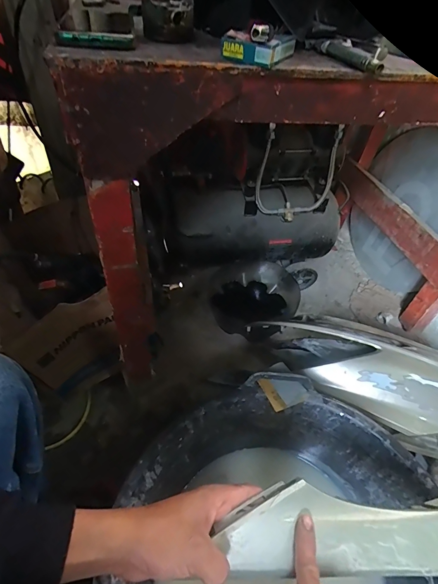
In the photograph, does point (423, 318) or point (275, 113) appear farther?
point (423, 318)

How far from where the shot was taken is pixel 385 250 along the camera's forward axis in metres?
1.020

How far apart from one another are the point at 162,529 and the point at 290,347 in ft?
2.127

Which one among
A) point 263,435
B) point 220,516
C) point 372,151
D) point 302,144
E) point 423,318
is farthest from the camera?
point 372,151

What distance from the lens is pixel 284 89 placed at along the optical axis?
359mm

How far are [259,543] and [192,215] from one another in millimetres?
692

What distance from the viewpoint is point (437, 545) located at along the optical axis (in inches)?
14.10

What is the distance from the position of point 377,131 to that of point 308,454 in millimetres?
908

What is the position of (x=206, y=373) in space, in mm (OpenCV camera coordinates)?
(-31, 207, 827)

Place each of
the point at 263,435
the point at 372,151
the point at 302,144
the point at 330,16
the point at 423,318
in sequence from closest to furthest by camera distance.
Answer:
the point at 330,16 → the point at 263,435 → the point at 302,144 → the point at 423,318 → the point at 372,151

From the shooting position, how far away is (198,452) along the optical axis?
1.832ft

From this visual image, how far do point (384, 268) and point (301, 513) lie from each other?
889 mm

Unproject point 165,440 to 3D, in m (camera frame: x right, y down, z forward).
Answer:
(-0.081, 0.225, 0.498)

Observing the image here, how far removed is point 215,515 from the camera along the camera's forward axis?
0.996ft

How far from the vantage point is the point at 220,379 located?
0.816m

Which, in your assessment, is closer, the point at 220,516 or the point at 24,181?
the point at 220,516

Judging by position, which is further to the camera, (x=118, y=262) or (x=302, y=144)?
(x=302, y=144)

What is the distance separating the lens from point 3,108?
80.4cm

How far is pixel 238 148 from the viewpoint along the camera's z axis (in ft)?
2.660

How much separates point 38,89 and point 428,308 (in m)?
1.045

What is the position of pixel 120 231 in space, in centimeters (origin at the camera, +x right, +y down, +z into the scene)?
(-13.1, -8.1, 43.8)

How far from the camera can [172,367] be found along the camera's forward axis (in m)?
0.829

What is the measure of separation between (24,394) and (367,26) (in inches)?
25.25
